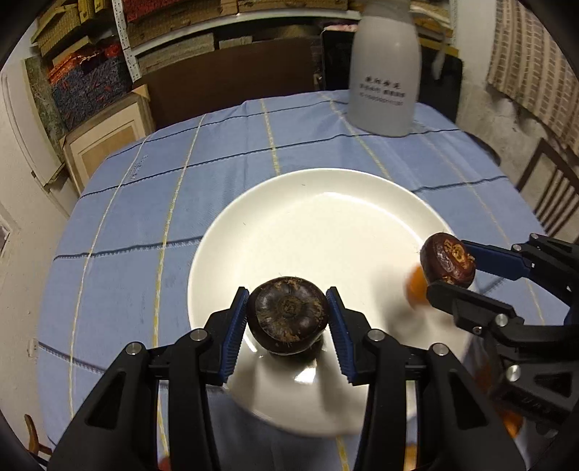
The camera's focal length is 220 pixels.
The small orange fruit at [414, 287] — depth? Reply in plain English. It's roughly 6.4 in from the lens.
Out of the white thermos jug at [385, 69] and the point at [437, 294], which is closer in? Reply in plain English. The point at [437, 294], by the look of it.
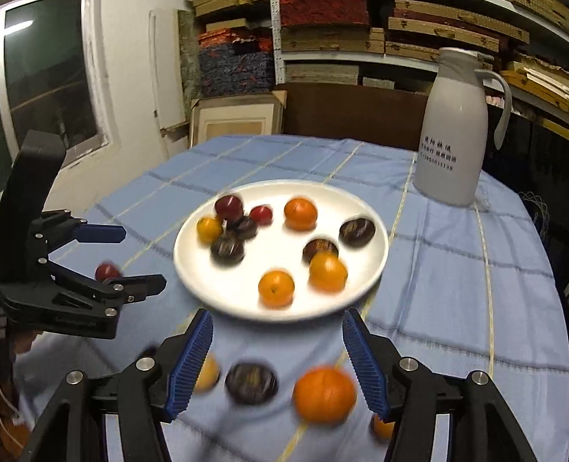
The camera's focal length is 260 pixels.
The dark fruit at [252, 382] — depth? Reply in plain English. It's roughly 6.8 in from the lens.
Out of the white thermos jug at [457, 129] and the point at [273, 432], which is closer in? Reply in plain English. The point at [273, 432], by the look of it.
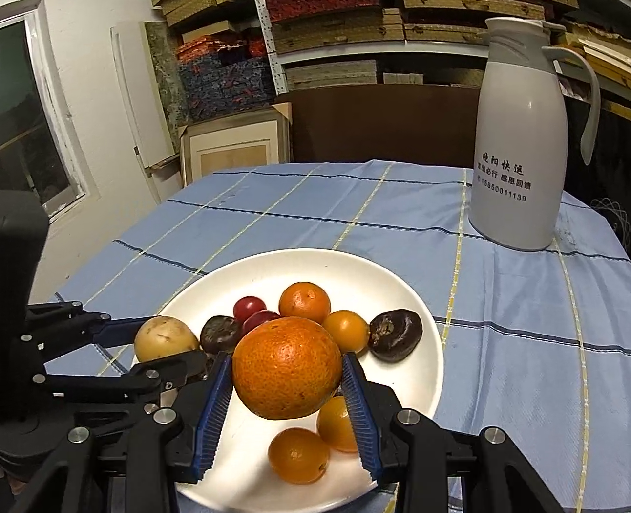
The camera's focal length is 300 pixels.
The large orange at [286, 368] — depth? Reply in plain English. It's roughly 4.0 in from the lens.
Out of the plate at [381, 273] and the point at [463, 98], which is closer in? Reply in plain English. The plate at [381, 273], by the look of it.
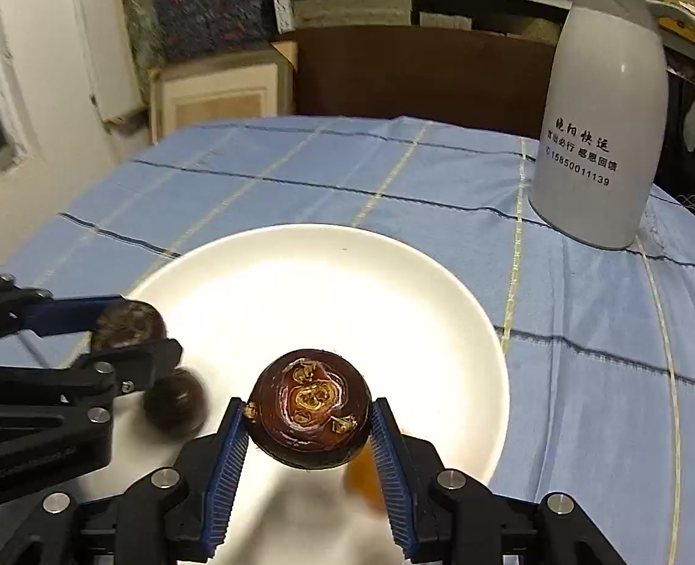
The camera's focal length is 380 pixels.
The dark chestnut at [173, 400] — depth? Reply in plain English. It's roughly 7.2 in from the lens.
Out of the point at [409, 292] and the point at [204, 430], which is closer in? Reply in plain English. The point at [204, 430], by the look of it.
